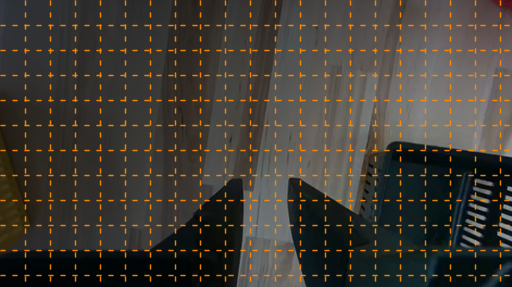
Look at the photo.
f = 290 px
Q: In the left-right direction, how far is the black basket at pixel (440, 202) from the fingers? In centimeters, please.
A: right 15.8 cm
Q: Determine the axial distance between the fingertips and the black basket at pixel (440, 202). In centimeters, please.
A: 11.3 cm
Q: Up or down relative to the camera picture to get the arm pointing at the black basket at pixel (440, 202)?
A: down
